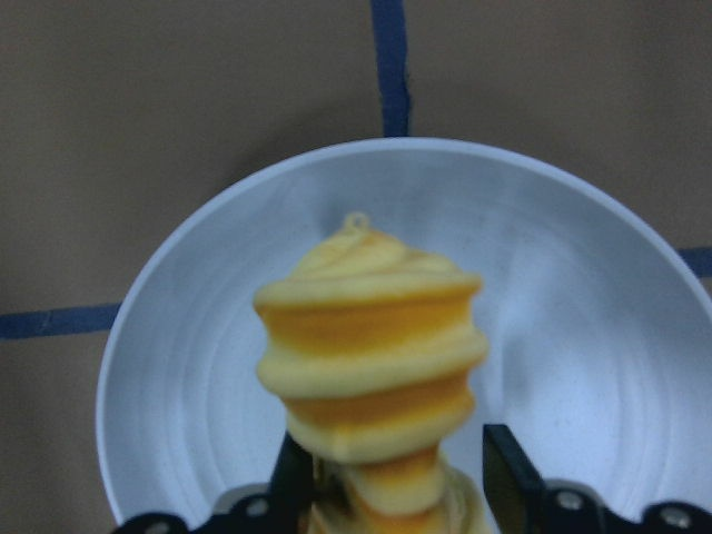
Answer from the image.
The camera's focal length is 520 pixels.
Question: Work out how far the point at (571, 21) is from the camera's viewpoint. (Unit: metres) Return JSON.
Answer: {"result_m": 0.153}

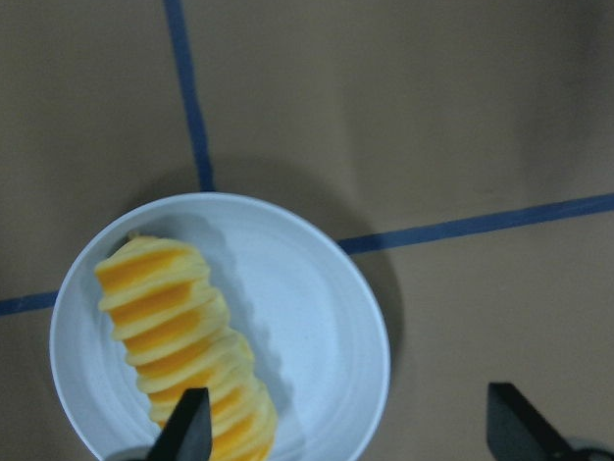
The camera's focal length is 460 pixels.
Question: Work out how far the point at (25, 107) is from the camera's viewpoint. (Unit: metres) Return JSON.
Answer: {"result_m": 0.274}

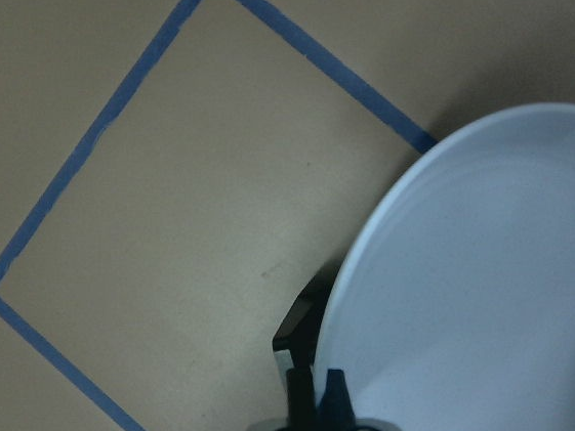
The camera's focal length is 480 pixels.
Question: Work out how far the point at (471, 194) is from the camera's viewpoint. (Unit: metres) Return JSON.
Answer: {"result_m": 0.196}

